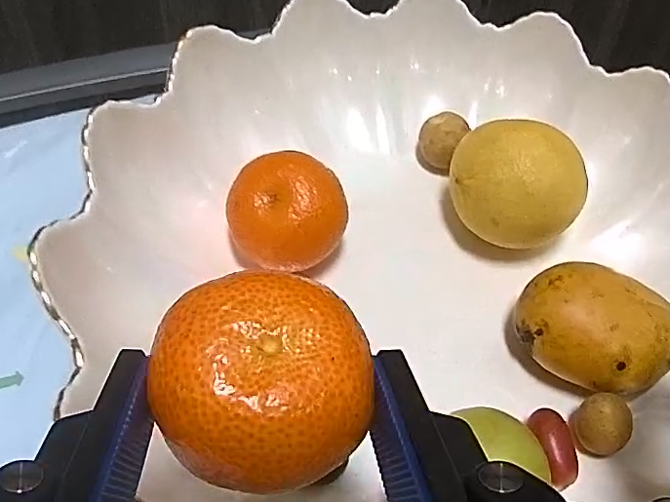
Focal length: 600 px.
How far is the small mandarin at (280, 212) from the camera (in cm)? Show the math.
Real size ≈ 4.7 cm
Opposite edges: (225, 212), (348, 212)
Size in pixels = 348 - 225 = 123 px
Distance from the camera = focal length × real size / size in pixels = 600 × 4.7 / 123 = 22.9 cm
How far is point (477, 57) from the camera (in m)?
0.277
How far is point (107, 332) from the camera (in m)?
0.183
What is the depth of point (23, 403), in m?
0.212
